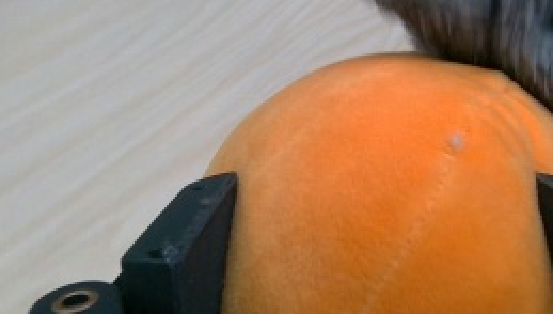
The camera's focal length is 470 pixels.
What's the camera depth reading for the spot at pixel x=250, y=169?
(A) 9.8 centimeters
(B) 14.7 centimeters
A
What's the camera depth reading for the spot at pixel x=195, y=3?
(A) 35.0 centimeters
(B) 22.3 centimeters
A
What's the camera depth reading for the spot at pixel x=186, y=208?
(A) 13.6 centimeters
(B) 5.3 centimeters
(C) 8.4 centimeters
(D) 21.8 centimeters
C
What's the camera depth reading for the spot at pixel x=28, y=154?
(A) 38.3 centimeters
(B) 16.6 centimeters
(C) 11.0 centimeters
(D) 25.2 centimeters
D
